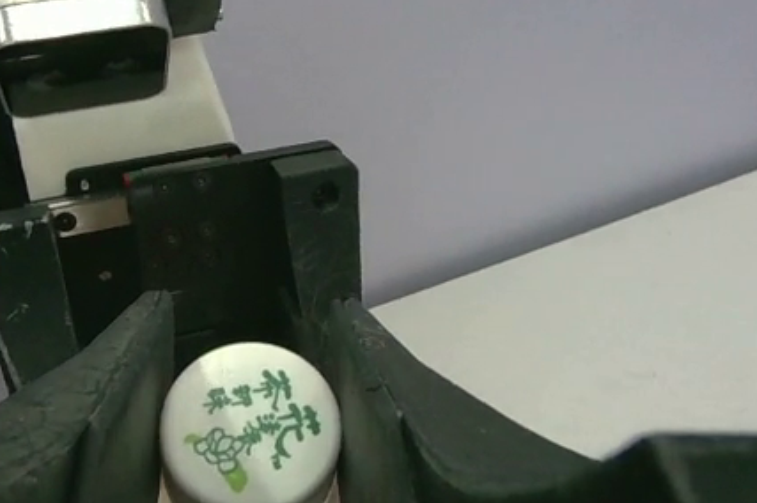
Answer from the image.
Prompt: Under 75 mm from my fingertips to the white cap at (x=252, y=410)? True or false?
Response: True

